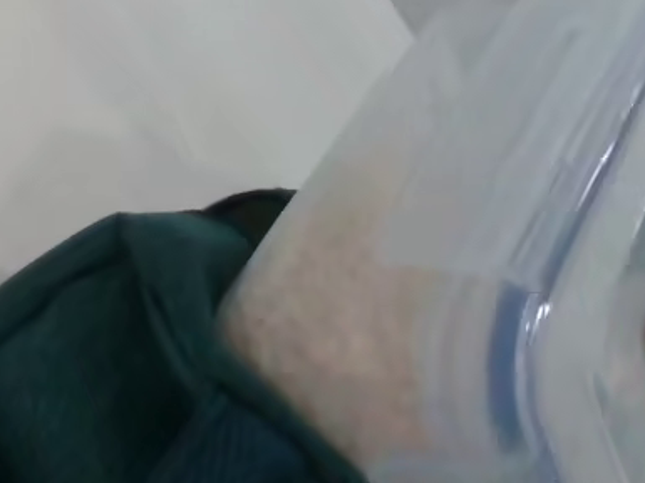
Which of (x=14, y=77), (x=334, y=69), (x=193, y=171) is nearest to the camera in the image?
(x=14, y=77)

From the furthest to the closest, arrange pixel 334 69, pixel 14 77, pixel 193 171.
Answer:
pixel 334 69 → pixel 193 171 → pixel 14 77

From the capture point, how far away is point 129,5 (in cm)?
53.5

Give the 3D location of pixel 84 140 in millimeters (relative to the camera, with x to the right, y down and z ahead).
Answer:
(-106, -45, 450)

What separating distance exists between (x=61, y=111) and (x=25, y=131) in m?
0.028

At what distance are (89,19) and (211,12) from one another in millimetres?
118

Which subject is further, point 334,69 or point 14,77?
point 334,69

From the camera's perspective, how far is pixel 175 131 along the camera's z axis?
51.1 cm

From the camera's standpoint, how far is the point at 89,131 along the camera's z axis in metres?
0.456

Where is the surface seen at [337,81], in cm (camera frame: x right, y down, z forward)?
(1.0, -11.0, 69.7)

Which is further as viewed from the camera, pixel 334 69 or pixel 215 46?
pixel 334 69

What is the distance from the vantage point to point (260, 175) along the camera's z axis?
1.821 feet

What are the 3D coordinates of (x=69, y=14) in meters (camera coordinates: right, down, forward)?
(-0.123, -0.110, 0.486)

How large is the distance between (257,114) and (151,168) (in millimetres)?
120

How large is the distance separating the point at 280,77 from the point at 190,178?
156 mm

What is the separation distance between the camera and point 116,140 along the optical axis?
1.534ft

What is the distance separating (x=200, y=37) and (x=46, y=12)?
0.121 metres

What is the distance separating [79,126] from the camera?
0.451 meters

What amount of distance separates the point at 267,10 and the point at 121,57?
0.598 ft

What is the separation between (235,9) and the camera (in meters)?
0.628

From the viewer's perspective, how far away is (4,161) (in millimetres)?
403

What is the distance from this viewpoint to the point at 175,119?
0.516m
